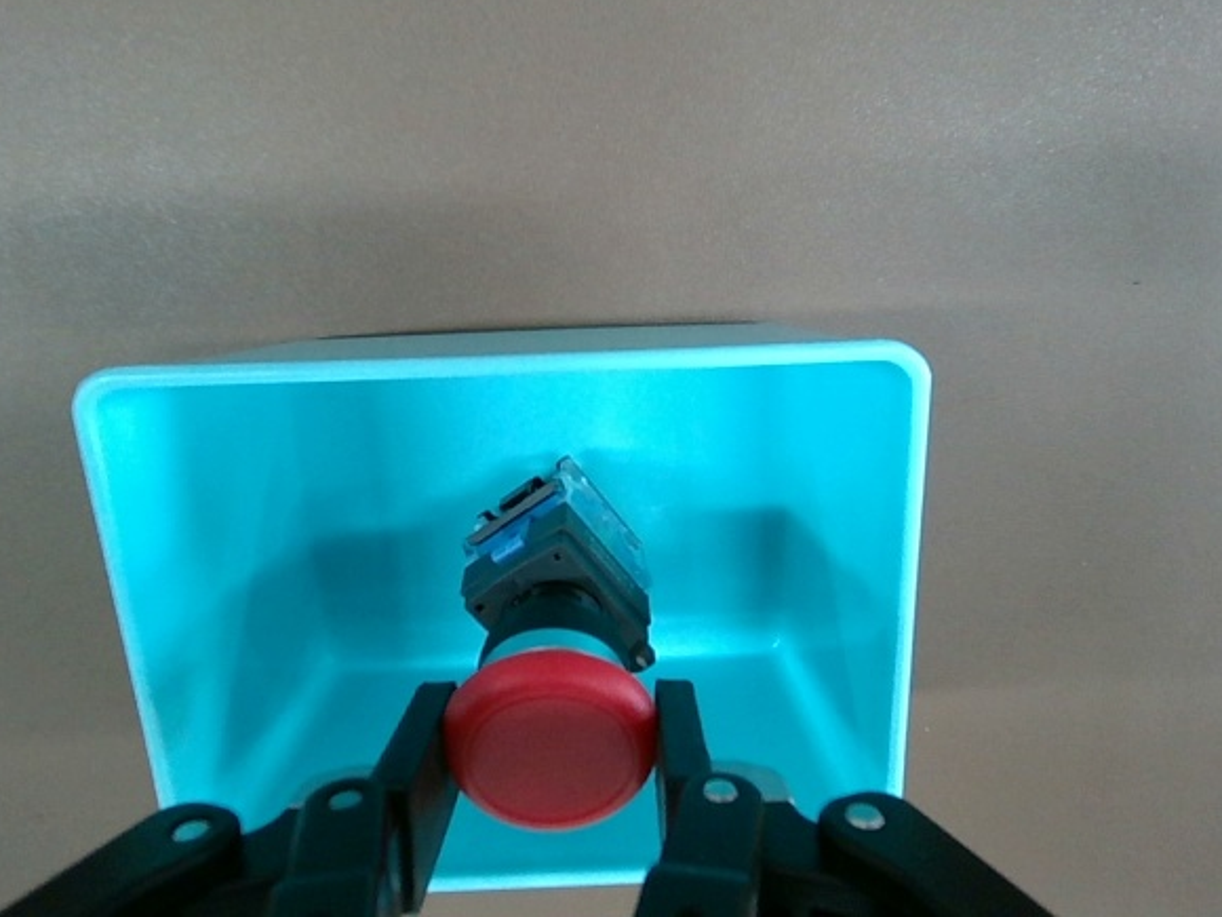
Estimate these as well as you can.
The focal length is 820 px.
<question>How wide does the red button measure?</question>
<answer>1.4 in</answer>
